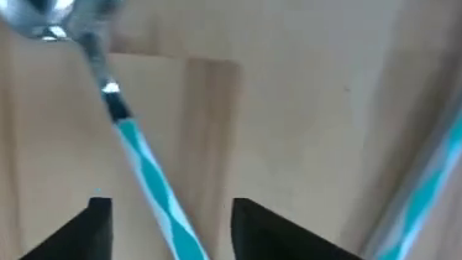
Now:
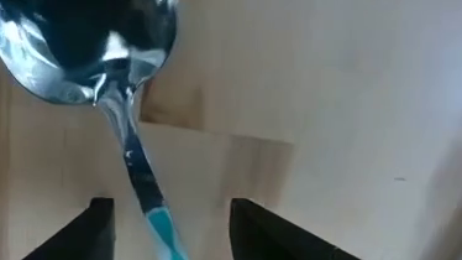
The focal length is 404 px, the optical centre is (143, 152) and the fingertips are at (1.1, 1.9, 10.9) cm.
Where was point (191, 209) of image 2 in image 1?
[159, 124]
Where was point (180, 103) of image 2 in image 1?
[141, 33]
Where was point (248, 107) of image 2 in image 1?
[199, 30]
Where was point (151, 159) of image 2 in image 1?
[122, 85]
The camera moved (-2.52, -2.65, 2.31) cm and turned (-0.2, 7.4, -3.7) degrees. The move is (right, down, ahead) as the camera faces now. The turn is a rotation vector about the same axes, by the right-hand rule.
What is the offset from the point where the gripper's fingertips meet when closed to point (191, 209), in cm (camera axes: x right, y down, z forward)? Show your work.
Same point in image 1: (159, 124)
Lens distortion: small
Without the rotation = (159, 124) rotated by (0.2, -7.4, 3.7) degrees = (109, 122)
Shift in y = 122 - 209 = -87 px
Pixels from centre = 122 - 152 = -30 px
Depth = (focal length × move down - pixels from centre × move ahead) / shift = (404 × (-2.65) - (-30) × 2.31) / (-87) = (-1070.6 - (-69.3)) / (-87) = -1001.3 / (-87) = 11.5 cm
Right of the camera = (x - centre x) × depth / focal length = (191 - 143) × 11.5 / 404 = 1.4 cm
Down from the camera = (y - centre y) × depth / focal length = (209 - 152) × 11.5 / 404 = 1.6 cm
From the fingertips = (right, down, depth) - fingertips = (1.4, 1.6, 11.5) - (1.1, 1.9, 10.9) = (0.3, -0.3, 0.6) cm
If I closed now, would that point be between the fingertips? maybe
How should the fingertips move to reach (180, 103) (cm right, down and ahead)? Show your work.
Same point in image 1: (141, 33)
Lens distortion: small
Without the rotation = (141, 33) rotated by (0.2, -7.4, 3.7) degrees = (96, 29)
Shift in x = 96 - 180 = -84 px
Pixels from centre = 96 - 143 = -47 px
Depth = (focal length × move right - pixels from centre × move ahead) / shift = (404 × (-2.52) - (-47) × 2.31) / (-84) = (-1018.08 - (-108.57)) / (-84) = -909.51 / (-84) = 10.8 cm
Right of the camera = (x - centre x) × depth / focal length = (180 - 143) × 10.8 / 404 = 1.0 cm
Down from the camera = (y - centre y) × depth / focal length = (103 - 152) × 10.8 / 404 = -1.3 cm
From the fingertips = (right, down, depth) - fingertips = (1.0, -1.3, 10.8) - (1.1, 1.9, 10.9) = (-0.1, -3.2, -0.1) cm
If I closed now, would that point be between the fingertips? no
